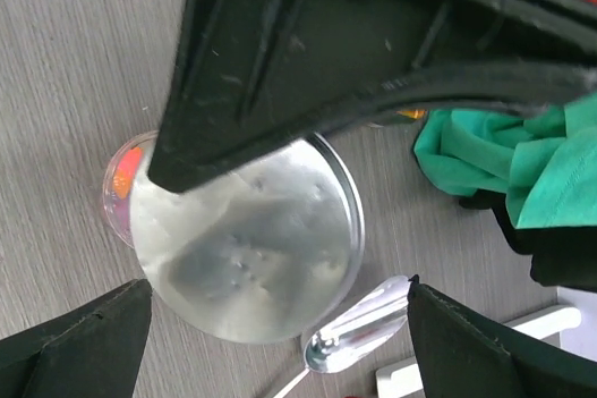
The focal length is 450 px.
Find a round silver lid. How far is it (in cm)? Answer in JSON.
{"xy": [253, 254], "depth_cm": 14.5}
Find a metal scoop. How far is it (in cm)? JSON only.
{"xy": [356, 333], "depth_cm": 39.5}
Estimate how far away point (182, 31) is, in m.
0.119
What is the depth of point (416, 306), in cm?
13.4
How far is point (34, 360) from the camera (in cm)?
8.2
